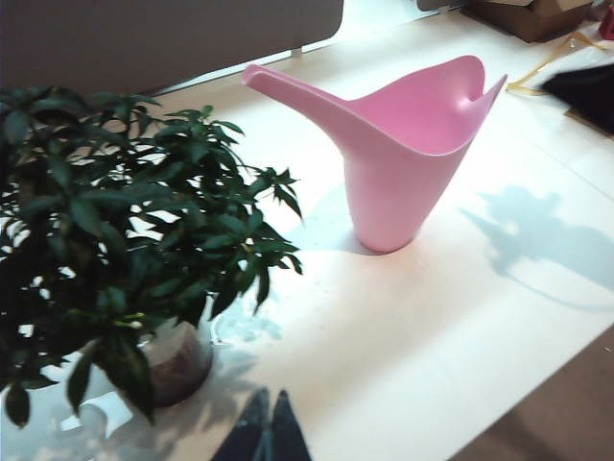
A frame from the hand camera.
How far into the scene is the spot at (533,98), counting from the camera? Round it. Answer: About 0.83 meters
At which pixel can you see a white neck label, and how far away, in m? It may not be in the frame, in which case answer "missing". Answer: missing
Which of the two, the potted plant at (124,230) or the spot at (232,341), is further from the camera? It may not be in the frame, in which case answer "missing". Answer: The spot at (232,341)
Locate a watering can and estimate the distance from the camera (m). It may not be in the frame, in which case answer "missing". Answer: (392,182), 0.46 meters
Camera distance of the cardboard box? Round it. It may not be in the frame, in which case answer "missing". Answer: About 0.92 meters
